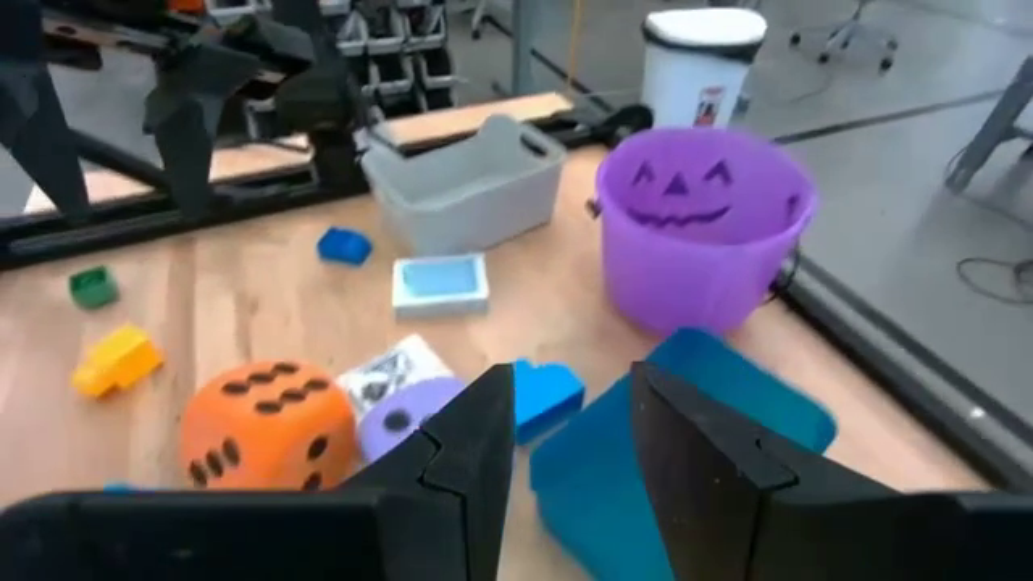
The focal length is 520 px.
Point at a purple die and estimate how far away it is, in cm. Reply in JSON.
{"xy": [396, 417], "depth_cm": 32.9}
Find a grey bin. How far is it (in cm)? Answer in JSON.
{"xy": [449, 207], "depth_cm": 50.1}
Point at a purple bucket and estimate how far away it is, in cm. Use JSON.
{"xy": [707, 196], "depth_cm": 52.5}
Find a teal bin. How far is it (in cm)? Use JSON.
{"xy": [586, 478], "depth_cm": 37.8}
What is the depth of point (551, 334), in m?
0.49
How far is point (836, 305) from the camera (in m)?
0.50
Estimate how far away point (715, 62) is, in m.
1.92
